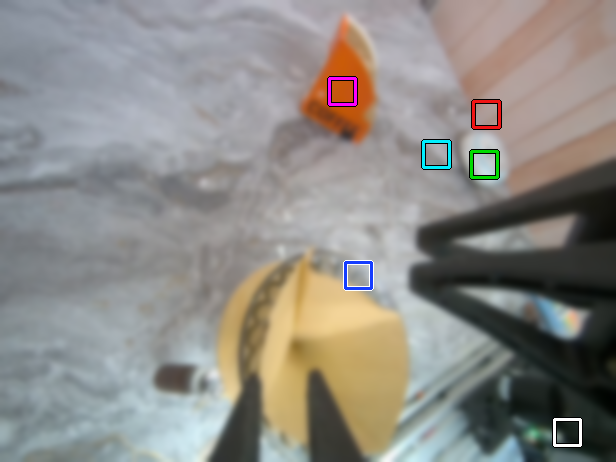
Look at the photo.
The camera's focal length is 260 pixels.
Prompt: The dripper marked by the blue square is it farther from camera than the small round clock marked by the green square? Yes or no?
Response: no

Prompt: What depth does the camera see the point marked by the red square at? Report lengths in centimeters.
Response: approx. 67.0 cm

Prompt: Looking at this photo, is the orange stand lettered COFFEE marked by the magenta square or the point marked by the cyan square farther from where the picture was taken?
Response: the point marked by the cyan square

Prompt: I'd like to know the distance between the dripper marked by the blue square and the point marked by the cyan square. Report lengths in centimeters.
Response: approx. 45.0 cm

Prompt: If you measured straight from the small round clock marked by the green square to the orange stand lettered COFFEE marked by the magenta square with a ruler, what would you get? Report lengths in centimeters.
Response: approx. 33.1 cm

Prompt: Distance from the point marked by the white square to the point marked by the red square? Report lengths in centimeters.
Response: approx. 59.9 cm

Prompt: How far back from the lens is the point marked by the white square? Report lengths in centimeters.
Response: approx. 34.4 cm

